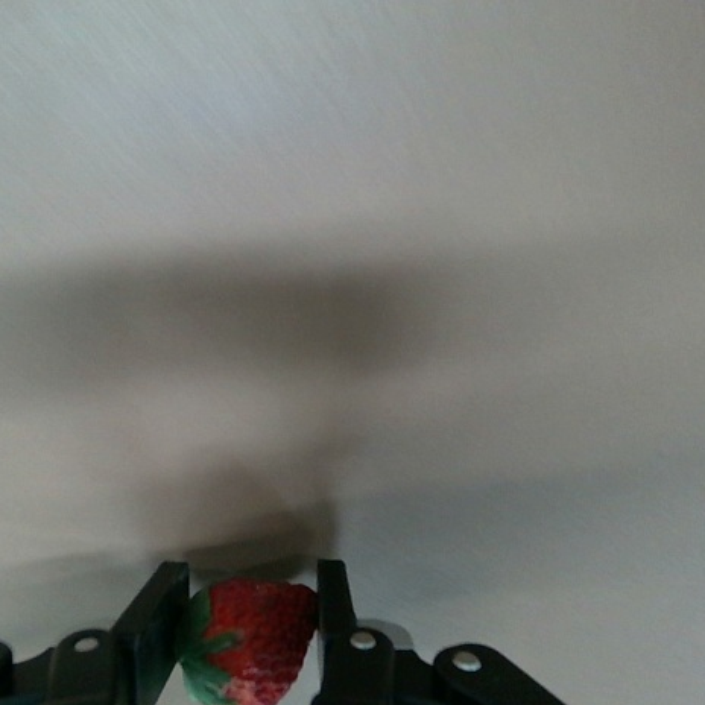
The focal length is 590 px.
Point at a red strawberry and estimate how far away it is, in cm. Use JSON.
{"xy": [246, 629], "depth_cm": 12.8}
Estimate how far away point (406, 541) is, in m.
0.150
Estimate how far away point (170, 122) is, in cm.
11.7
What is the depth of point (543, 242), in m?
0.129
